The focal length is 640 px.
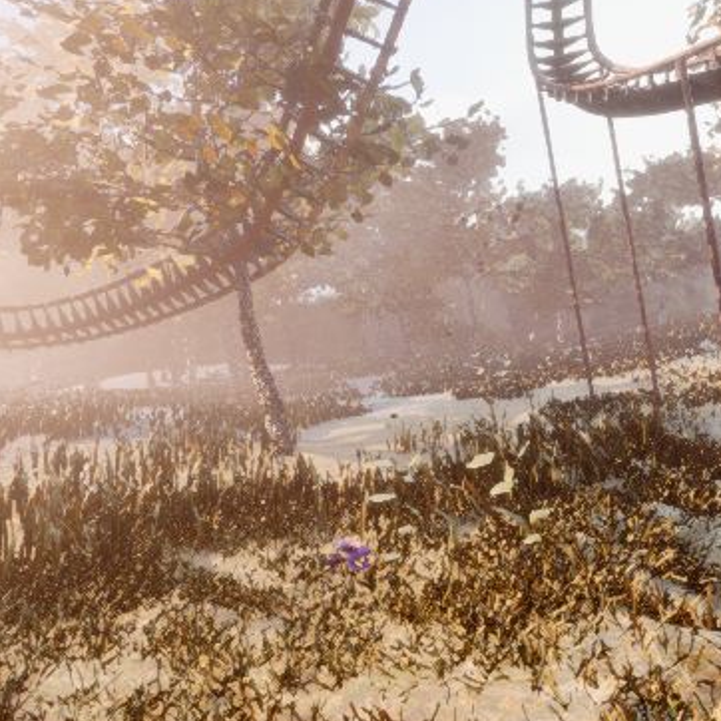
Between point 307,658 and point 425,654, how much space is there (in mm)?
1424

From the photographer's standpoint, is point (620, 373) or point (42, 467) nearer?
point (42, 467)

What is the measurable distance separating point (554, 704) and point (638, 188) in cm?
7436

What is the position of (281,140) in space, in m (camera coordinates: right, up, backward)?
(-2.10, 5.80, -16.72)

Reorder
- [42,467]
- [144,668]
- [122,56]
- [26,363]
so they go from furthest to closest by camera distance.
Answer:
1. [26,363]
2. [42,467]
3. [122,56]
4. [144,668]

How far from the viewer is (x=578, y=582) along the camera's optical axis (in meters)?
7.67

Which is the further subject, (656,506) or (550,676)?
(656,506)

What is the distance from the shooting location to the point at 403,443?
2149cm

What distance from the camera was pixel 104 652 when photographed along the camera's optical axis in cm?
689

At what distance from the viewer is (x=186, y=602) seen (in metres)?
8.83

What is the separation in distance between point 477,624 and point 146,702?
361cm

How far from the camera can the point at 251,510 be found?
13290mm

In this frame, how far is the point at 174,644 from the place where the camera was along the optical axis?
22.1ft

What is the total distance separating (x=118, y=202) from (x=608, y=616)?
14.9 m

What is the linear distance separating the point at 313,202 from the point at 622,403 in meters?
12.5

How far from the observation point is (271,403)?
2216 centimetres

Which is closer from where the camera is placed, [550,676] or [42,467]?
[550,676]

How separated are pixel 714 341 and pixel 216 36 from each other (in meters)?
38.7

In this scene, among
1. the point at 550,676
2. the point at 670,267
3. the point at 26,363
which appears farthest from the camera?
the point at 26,363

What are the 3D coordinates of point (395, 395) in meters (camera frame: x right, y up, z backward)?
(2.17, -2.23, -40.95)

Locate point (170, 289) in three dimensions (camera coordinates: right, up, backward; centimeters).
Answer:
(-742, 274, -2453)

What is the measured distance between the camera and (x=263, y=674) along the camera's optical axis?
22.3 feet

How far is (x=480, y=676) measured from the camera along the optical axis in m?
6.15
